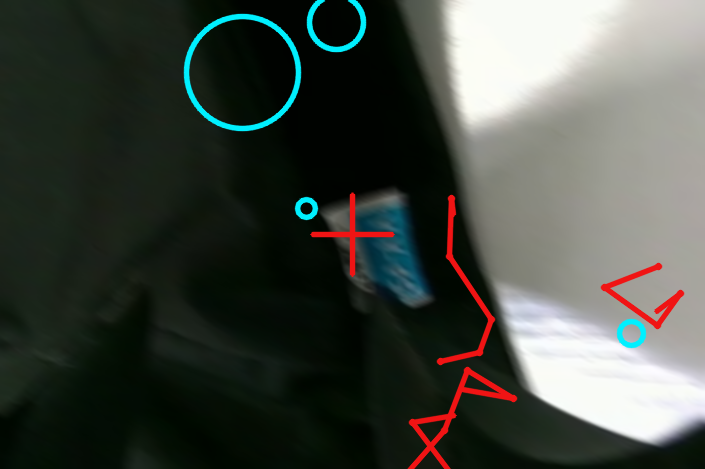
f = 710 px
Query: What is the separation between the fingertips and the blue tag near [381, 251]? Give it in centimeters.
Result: 2.8cm
